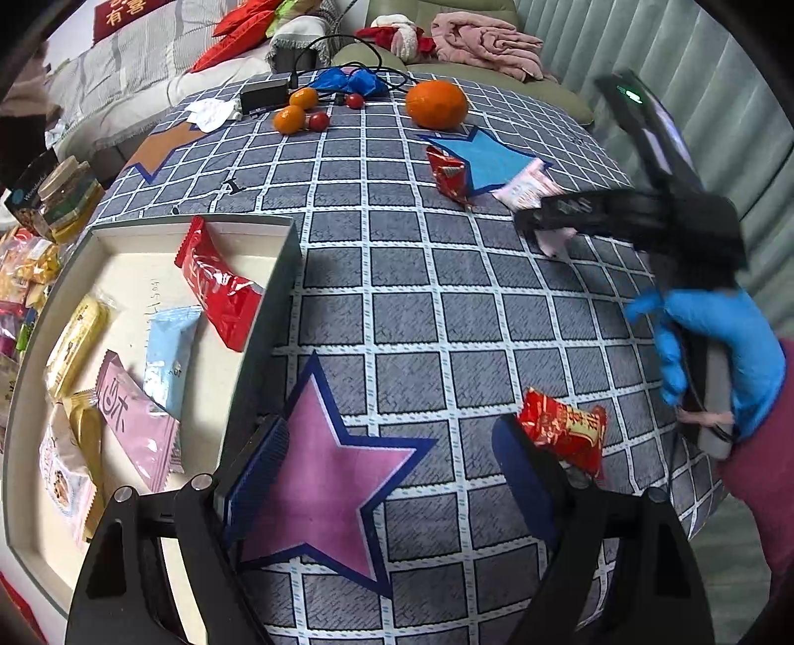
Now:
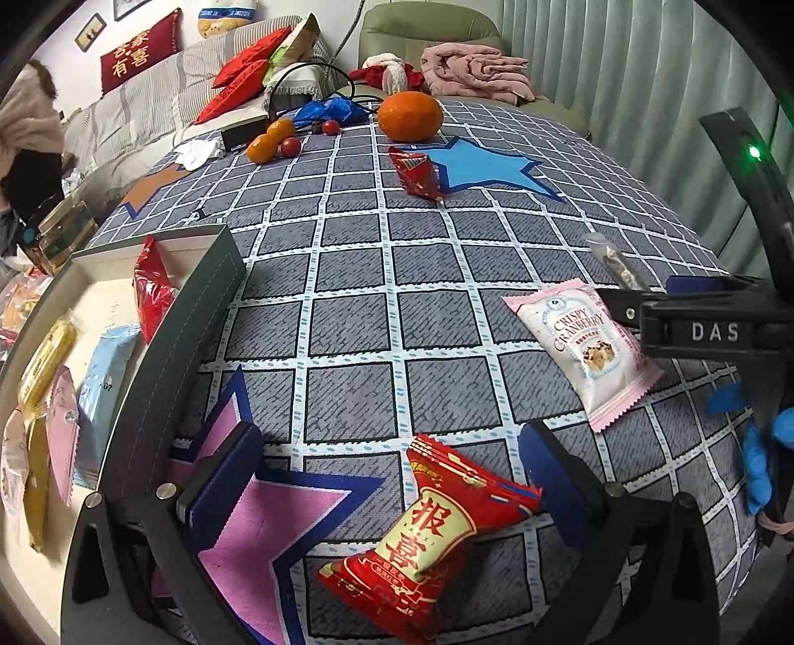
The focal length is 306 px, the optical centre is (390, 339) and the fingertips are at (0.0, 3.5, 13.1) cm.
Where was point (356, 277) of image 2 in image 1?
[405, 274]
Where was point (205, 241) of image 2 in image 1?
[264, 229]
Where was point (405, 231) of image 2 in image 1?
[441, 234]
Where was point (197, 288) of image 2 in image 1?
[275, 282]
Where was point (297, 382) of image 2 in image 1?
[368, 366]
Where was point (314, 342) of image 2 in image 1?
[378, 332]
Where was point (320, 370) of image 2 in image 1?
[385, 356]
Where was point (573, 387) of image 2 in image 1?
[563, 378]
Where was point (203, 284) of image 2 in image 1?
[278, 277]
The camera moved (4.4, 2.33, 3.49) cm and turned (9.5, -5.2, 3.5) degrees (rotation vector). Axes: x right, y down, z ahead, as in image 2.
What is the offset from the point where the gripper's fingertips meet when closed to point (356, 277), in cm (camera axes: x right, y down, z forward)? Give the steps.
In image 1: (405, 274)
Lens distortion: small
Corrected for the turn = (405, 274) rotated by (-9.5, 5.2, -3.5) degrees = (430, 324)
Parallax in x = 430 - 356 = 74 px
Pixels from centre = 430 - 390 = 40 px
Depth = (focal length * move right - pixels from centre * move ahead) / parallax = (306 * 4.4 - 40 * 3.49) / 74 = (1346.4 - 139.6) / 74 = 1206.8 / 74 = 16.3 cm
Right of the camera = (x - centre x) * depth / focal length = (356 - 390) * 16.3 / 306 = -1.8 cm
Down from the camera = (y - centre y) * depth / focal length = (277 - 339) * 16.3 / 306 = -3.3 cm
From the fingertips = (right, down, depth) - fingertips = (-1.8, -3.3, 16.3) - (0.0, 3.5, 13.1) = (-1.8, -6.8, 3.2) cm
Between the fingers? no
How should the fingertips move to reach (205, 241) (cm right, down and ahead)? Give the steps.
In image 1: (264, 229)
Lens distortion: too large to triangulate
Depth by eye ~ 14.9 cm
Right of the camera ~ -10.9 cm
Down from the camera ~ -5.7 cm
From the fingertips = (right, down, depth) - fingertips = (-10.9, -5.7, 14.9) - (0.0, 3.5, 13.1) = (-10.9, -9.2, 1.8) cm
Between the fingers? no
